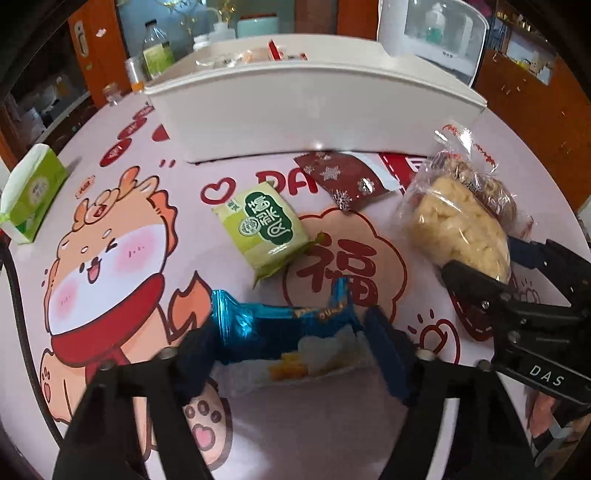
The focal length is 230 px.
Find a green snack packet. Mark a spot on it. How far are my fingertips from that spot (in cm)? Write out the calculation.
Where the fingertips would meet: pixel (293, 309), depth ≈ 13.1 cm
Green snack packet: pixel (269, 235), depth ≈ 12.7 cm
Forward = object depth - fingertip depth = 12.7 - 13.1 = -0.4 cm
Right of the fingertips ≈ -1.3 cm
Down from the fingertips ≈ -4.3 cm
Straight-line distance = sqrt(forward^2 + right^2 + down^2) = sqrt((-0.4)^2 + (-1.3)^2 + (-4.3)^2) = 4.5 cm
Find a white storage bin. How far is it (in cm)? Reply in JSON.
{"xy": [354, 97], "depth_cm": 13.8}
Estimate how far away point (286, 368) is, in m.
0.092
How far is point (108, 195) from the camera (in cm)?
17.7
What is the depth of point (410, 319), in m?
0.118
